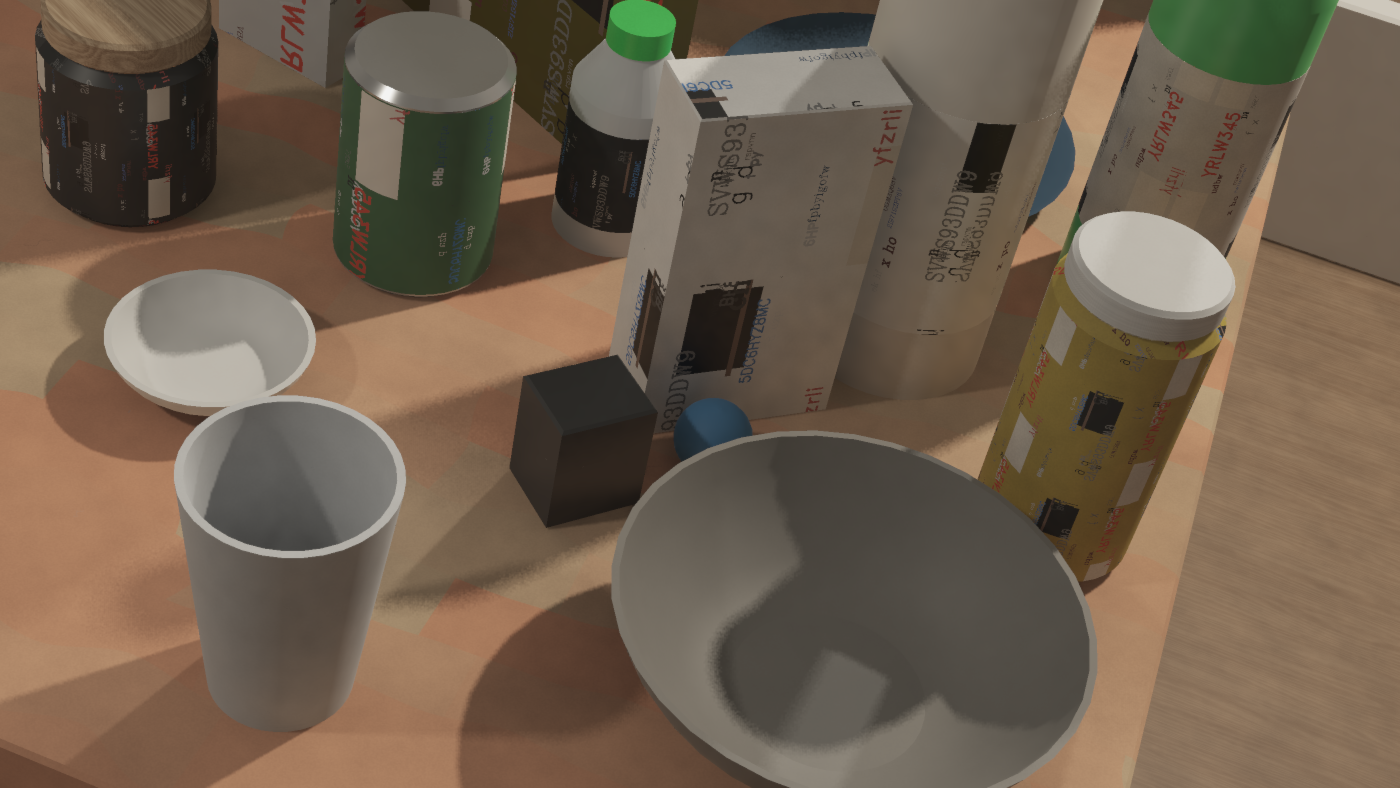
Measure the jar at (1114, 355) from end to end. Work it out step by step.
Physical span ≈ 13.6 cm
Edge pixels: (1038, 526), (1175, 221)
Apparent span = √((1175 − 1038)² + (526 − 221)²) = 334 px
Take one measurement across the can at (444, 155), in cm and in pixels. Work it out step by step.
Physical span ≈ 7.3 cm
Edge pixels: (338, 148), (504, 159)
Apparent span = √((504 − 338)² + (159 − 148)²) = 166 px
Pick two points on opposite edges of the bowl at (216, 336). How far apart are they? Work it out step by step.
Physical span ≈ 8.3 cm
Edge pixels: (114, 366), (305, 311)
Apparent span = √((305 − 114)² + (366 − 311)²) = 199 px
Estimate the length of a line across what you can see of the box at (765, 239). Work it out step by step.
Physical span ≈ 10.0 cm
Edge pixels: (635, 215), (868, 259)
Apparent span = √((868 − 635)² + (259 − 215)²) = 237 px
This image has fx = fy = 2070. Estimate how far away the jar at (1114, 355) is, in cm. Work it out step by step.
Depth = focal length × physical span / apparent span = 2070 × 13.6 / 334 = 84.3 cm
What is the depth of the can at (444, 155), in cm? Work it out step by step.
Depth = focal length × physical span / apparent span = 2070 × 7.3 / 166 = 91.0 cm
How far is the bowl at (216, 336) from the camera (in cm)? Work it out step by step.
Depth = focal length × physical span / apparent span = 2070 × 8.3 / 199 = 86.3 cm
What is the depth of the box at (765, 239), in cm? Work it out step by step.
Depth = focal length × physical span / apparent span = 2070 × 10.0 / 237 = 87.3 cm
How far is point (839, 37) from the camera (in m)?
1.141
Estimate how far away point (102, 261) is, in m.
0.923
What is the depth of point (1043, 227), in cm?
106.4
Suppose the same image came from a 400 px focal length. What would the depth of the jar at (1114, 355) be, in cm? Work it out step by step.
Depth = focal length × physical span / apparent span = 400 × 13.6 / 334 = 16.3 cm
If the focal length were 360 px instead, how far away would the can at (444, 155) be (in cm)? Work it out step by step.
Depth = focal length × physical span / apparent span = 360 × 7.3 / 166 = 15.8 cm
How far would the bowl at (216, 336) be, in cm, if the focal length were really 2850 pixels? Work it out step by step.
Depth = focal length × physical span / apparent span = 2850 × 8.3 / 199 = 118.9 cm
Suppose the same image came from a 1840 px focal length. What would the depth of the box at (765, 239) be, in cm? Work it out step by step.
Depth = focal length × physical span / apparent span = 1840 × 10.0 / 237 = 77.6 cm
